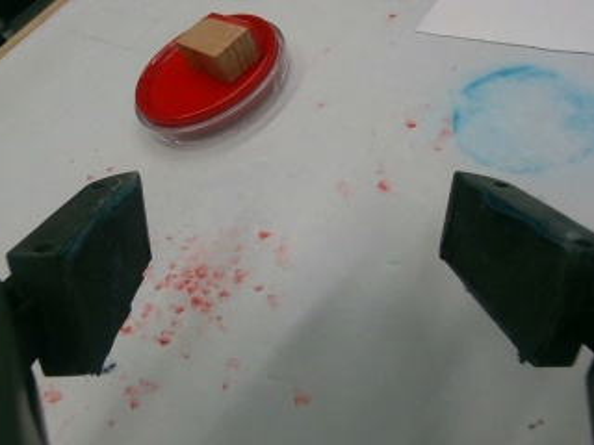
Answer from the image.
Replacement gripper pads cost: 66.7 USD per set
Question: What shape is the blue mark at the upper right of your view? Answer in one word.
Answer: Circle

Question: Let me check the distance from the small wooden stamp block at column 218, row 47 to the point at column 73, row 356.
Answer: 5.4 in

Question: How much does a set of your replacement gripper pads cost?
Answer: A set of replacement gripper pads costs 66.7 USD.

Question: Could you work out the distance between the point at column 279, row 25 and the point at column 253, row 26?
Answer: 1.1 in

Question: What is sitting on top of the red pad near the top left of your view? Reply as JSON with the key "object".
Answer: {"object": "wooden block"}

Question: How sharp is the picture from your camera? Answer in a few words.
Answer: Slightly soft and grainy

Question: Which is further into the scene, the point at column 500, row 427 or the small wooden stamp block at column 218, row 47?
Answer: The small wooden stamp block at column 218, row 47

